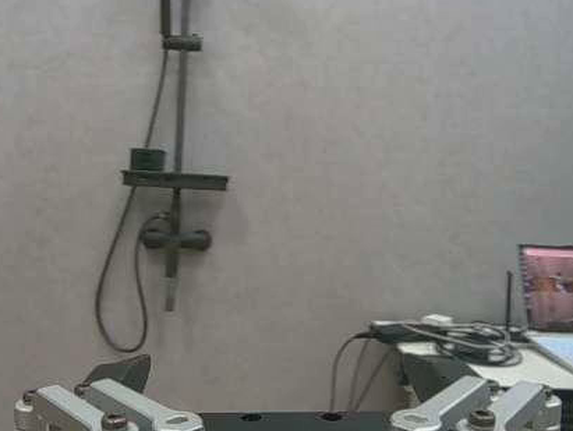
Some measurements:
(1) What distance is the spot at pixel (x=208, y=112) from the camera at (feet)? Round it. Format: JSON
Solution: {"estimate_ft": 5}
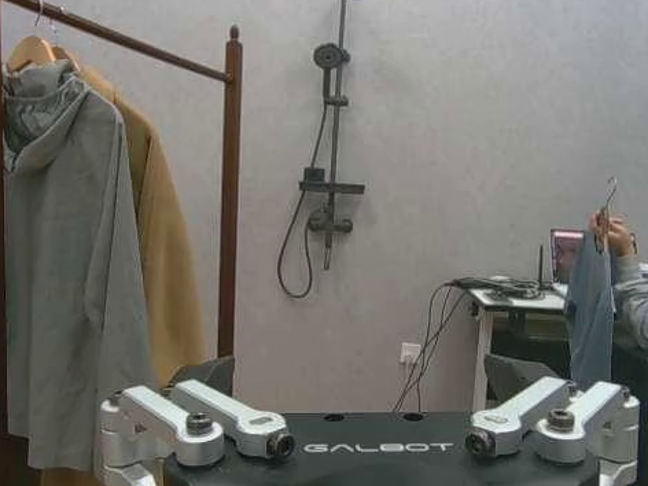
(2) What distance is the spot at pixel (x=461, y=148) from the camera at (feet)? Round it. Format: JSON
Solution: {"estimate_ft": 8}
